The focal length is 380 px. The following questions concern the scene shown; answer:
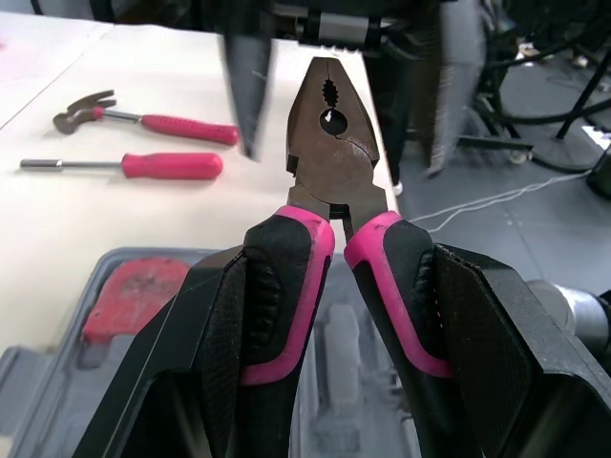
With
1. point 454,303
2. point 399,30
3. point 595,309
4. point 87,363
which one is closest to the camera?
point 454,303

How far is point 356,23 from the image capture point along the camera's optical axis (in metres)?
0.136

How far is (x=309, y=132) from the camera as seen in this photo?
0.120 metres

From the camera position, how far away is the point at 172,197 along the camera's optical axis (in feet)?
1.064

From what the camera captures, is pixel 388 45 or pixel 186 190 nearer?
pixel 388 45

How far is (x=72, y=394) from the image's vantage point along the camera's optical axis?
0.200m

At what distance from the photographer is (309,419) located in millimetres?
197

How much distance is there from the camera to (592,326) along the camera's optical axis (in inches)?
12.32

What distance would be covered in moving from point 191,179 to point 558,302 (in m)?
0.349

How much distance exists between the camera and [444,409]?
0.230 feet

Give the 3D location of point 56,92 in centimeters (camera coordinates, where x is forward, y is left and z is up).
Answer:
(43.7, 29.4, 16.0)

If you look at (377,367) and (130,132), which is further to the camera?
(130,132)

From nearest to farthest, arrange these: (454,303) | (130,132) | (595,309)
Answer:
(454,303), (595,309), (130,132)

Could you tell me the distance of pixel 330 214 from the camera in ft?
0.348

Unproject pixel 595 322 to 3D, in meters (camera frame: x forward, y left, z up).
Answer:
(0.314, -0.245, -0.080)

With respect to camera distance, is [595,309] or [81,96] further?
[81,96]

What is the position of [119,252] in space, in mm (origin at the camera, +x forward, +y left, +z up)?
(252, 126, -17)

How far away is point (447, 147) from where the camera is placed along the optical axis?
0.317 ft

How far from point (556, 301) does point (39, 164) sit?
0.479m

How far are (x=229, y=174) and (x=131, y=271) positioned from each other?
14.1 centimetres

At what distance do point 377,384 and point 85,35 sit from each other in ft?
2.092

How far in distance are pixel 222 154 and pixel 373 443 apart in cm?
28.4

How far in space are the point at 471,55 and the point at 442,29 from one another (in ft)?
0.043
